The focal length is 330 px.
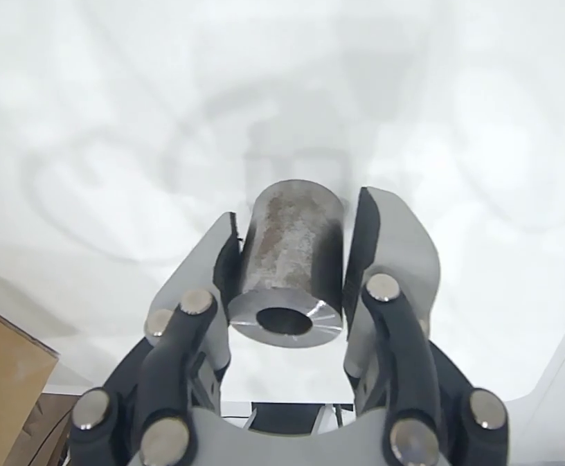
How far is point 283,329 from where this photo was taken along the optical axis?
108mm

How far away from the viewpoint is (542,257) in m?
0.14

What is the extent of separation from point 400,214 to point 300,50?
2.22 inches

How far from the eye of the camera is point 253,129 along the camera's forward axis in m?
0.11

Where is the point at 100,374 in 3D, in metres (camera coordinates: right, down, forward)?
(-0.172, 0.135, 0.337)

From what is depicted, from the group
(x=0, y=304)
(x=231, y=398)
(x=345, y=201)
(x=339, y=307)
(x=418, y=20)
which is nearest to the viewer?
(x=418, y=20)

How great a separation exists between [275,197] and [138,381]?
0.228 feet

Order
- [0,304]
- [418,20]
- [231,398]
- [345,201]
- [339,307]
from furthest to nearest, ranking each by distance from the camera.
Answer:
[231,398], [0,304], [345,201], [339,307], [418,20]

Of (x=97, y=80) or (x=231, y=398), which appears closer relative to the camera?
(x=97, y=80)

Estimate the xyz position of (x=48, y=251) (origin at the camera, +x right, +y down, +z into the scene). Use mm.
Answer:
(-125, 10, 186)

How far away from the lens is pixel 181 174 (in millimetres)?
130

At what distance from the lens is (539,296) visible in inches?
6.19

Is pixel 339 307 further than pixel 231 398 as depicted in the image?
No

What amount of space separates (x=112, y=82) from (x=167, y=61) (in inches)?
0.84

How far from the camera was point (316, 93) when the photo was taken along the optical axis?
97mm

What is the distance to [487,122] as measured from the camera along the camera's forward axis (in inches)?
3.75

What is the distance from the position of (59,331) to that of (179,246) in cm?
17.1

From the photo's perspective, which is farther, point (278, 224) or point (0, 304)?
point (0, 304)

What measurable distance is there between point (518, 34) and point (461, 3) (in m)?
0.02

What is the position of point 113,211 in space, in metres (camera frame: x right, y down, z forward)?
(-0.075, -0.009, 0.152)

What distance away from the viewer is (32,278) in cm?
21.2

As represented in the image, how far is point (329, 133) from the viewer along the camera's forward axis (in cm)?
10.7

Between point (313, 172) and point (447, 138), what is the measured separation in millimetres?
47
